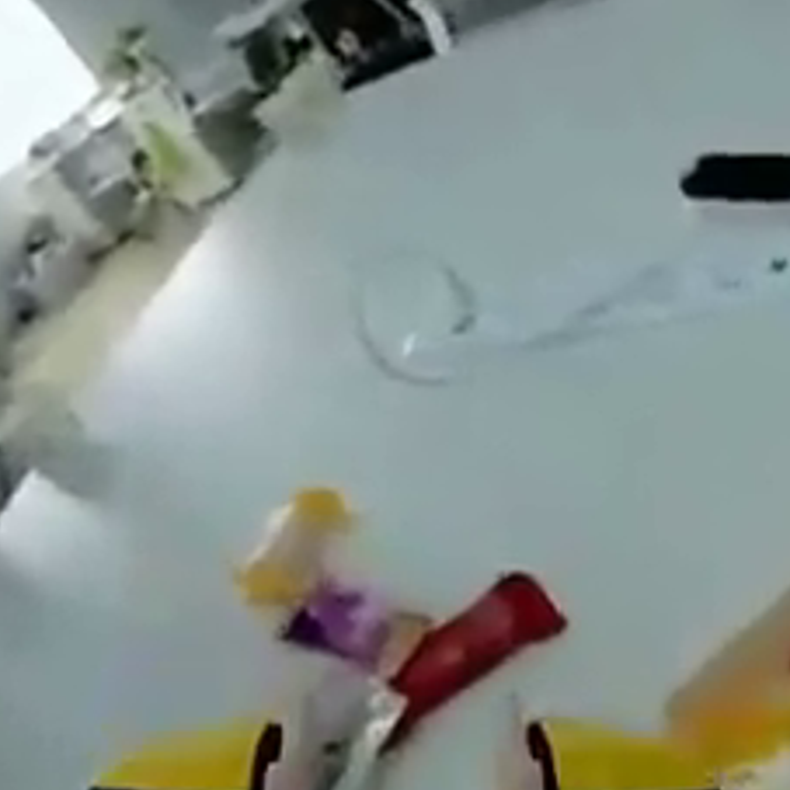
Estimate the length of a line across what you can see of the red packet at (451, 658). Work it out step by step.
Actual size ≈ 7.1 cm
Edge pixels: (402, 692), (543, 596)
Size in the image = √((543 − 402)² + (692 − 596)²) = 171 px
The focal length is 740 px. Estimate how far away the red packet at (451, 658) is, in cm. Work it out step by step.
Distance = focal length × actual size / size in the image = 740 × 7.1 / 171 = 30.7 cm
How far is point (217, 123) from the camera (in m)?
3.611
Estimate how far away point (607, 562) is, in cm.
30.0
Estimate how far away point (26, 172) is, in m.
4.405
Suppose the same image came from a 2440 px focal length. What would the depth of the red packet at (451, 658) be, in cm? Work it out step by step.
Distance = focal length × actual size / size in the image = 2440 × 7.1 / 171 = 101.3 cm
